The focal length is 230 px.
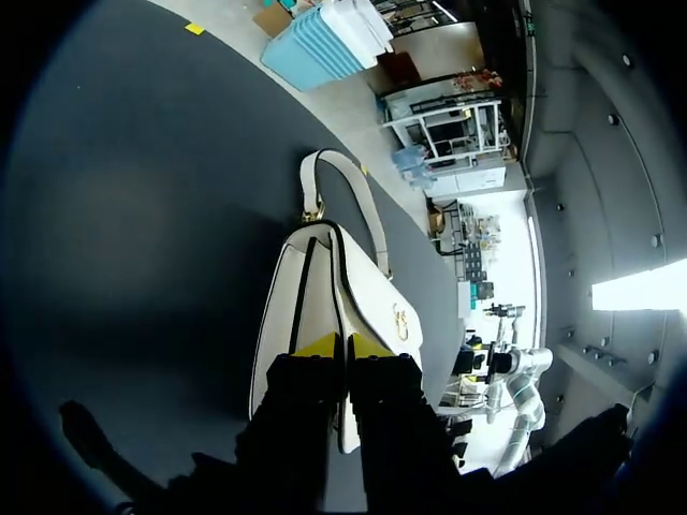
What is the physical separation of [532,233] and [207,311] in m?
6.835

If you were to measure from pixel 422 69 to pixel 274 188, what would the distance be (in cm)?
456.8

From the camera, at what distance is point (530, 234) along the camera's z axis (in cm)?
458.7

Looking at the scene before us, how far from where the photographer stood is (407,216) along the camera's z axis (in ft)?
1.553

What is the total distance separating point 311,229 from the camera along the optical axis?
14.9cm

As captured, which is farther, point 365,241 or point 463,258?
point 463,258

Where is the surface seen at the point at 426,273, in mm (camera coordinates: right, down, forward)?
(227, 49, 591)

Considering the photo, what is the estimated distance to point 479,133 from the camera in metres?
3.125

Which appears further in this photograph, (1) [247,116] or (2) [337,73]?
(2) [337,73]

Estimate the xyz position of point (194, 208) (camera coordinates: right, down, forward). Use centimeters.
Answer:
(-8.5, -2.7, 10.8)

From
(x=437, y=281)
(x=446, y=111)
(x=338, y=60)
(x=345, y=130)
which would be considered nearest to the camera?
(x=437, y=281)

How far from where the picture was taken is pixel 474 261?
5069 millimetres

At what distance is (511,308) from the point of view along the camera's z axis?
5.378ft

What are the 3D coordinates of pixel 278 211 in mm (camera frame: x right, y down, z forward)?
(-49, -33, 166)

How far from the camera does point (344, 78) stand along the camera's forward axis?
2215 mm

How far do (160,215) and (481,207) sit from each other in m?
6.718

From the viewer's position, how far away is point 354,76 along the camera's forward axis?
100.44 inches

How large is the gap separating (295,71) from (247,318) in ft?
5.362

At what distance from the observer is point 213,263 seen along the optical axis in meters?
0.117

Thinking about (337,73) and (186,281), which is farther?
(337,73)

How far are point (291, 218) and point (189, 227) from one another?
8.5 centimetres

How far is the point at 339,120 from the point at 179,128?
2.292 meters

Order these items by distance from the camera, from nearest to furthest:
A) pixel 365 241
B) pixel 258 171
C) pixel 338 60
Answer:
pixel 258 171 < pixel 365 241 < pixel 338 60
